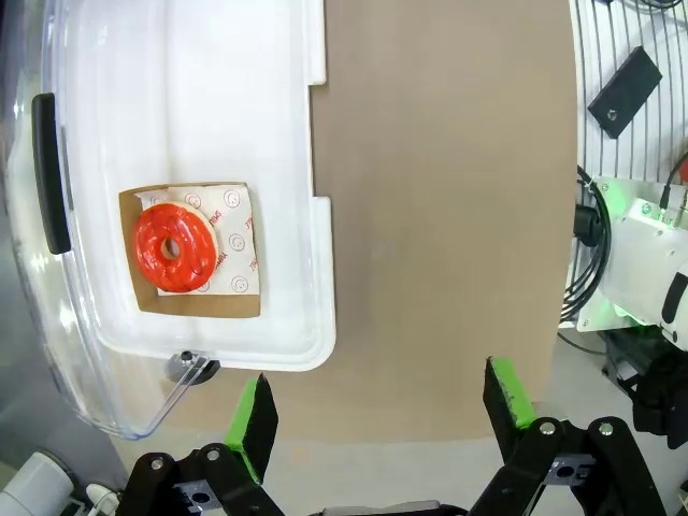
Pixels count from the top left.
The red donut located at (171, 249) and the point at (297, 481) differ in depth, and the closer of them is the red donut located at (171, 249).
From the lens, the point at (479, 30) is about 30.1 cm away.
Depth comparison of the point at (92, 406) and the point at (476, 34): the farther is the point at (476, 34).
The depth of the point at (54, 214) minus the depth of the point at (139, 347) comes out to -23.5 cm.
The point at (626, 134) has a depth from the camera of 44.0 cm.
